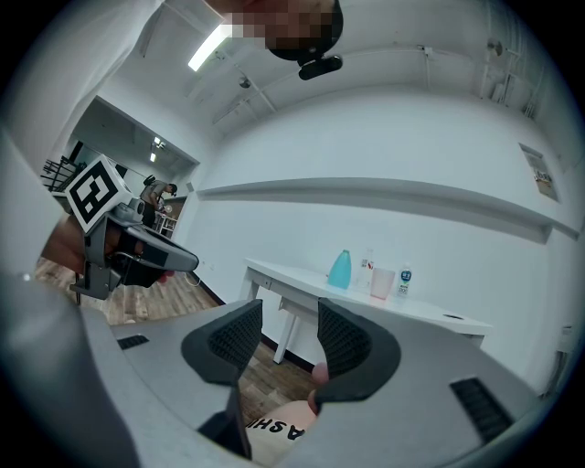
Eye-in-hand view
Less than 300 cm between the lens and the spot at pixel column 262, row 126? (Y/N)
Y
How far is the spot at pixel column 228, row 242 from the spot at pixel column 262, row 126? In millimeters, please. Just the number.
1787
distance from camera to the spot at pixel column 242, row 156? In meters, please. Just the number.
1.722
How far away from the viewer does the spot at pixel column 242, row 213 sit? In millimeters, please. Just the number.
1566
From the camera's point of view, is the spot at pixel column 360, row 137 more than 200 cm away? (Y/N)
N
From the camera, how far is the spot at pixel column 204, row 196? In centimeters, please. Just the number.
225.4
